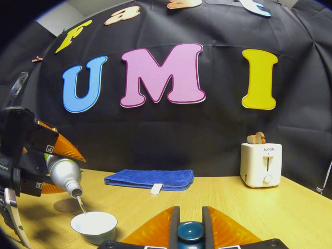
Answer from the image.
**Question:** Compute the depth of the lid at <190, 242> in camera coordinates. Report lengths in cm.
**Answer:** Around 7.0cm

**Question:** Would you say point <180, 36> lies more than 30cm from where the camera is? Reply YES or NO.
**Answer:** YES

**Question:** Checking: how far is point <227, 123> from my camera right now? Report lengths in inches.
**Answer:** Around 23.4in

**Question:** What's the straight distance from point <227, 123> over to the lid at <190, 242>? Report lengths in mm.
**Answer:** Around 587mm

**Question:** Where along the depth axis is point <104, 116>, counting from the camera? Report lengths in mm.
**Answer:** Around 727mm

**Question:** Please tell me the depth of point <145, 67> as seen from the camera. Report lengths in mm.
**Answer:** Around 653mm

